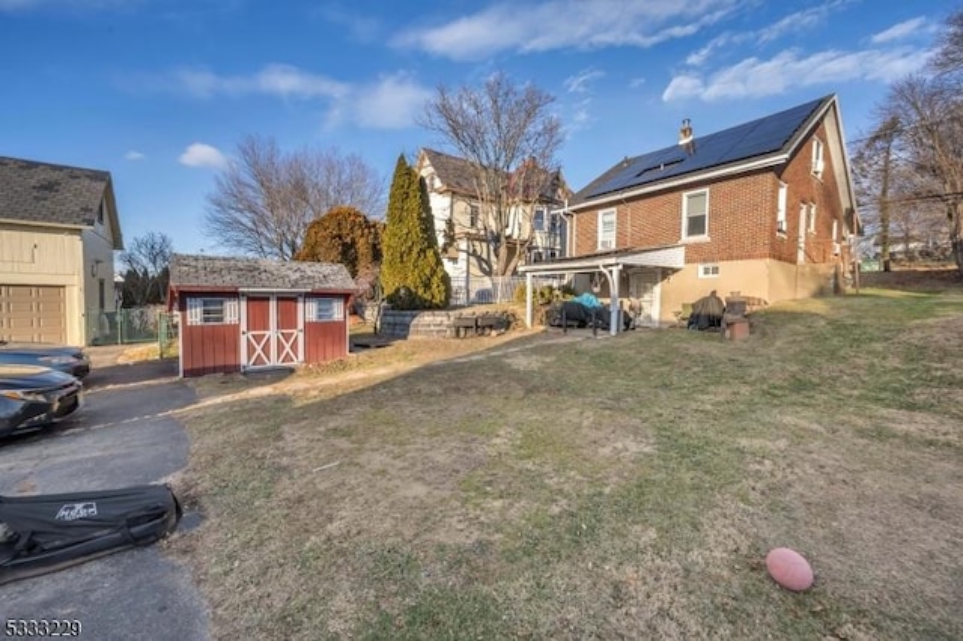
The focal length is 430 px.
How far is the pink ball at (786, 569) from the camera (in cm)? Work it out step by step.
Edges: (766, 569), (812, 569)
Physical size ≈ 30.2 cm
Size in pixels = 812 - 766 = 46 px
Distance from the camera = focal length · physical size / size in pixels = 430 · 30.2 / 46 = 282.3 cm
